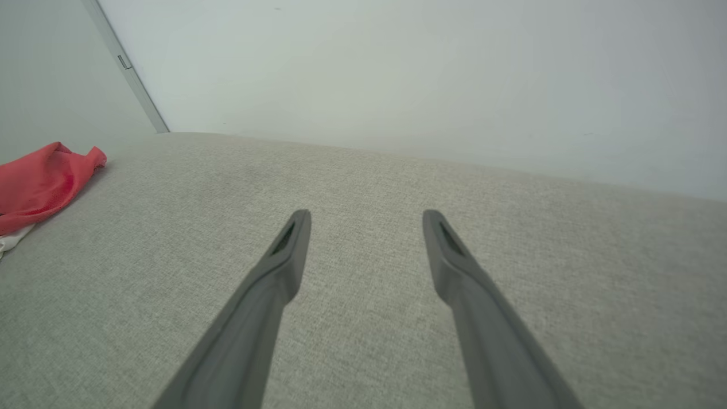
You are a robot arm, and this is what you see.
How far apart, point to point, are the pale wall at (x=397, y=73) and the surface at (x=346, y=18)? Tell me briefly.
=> It comes to 11.3 cm.
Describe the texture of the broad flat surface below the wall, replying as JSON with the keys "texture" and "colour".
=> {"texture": "finely speckled, fabric-like", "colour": "grey"}
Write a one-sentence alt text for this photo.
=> Two dark gripper fingers reach over a mostly empty grey surface beside a pale wall, with a crumpled red cloth at the left edge.
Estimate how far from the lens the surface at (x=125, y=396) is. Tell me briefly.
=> Roughly 14.3 cm from the viewpoint.
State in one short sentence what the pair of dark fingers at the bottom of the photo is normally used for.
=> They are normally used to grasp and hold objects.
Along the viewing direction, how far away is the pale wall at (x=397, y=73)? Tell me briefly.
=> Maybe 43.5 cm.
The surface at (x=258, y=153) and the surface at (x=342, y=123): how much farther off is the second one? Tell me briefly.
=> Estimated 15.8 cm.
